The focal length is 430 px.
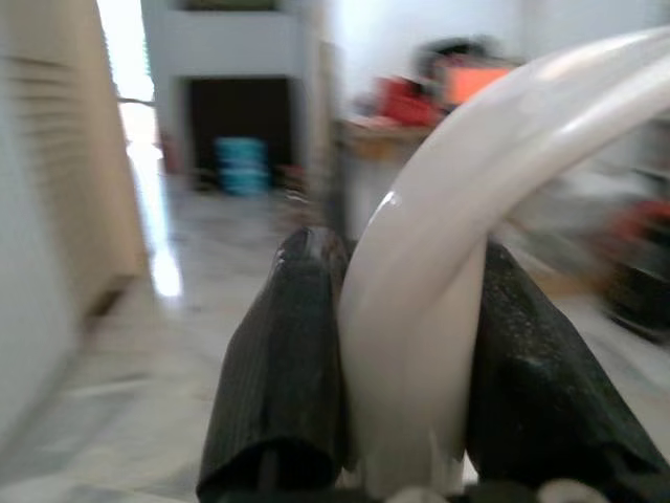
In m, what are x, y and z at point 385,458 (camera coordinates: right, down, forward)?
(0.008, 0.032, 0.063)

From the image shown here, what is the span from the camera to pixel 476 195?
0.238 ft

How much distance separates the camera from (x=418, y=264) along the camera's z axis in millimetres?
62

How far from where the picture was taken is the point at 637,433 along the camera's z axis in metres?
0.072

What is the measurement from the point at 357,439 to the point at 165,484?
1.012 metres

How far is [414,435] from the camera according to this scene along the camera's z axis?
0.203 feet

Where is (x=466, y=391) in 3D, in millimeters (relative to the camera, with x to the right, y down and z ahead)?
(19, 22, 63)

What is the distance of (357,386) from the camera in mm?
62

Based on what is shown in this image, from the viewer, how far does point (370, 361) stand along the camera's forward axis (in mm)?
60

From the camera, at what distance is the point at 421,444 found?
0.063 meters

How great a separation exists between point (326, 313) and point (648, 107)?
63 mm

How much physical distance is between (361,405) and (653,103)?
0.223 feet

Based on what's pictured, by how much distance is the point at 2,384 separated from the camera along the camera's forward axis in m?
0.906

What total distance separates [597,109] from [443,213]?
3.0 centimetres

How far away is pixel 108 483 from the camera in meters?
0.885

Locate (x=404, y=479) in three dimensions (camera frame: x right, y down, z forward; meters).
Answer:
(0.011, 0.036, 0.065)
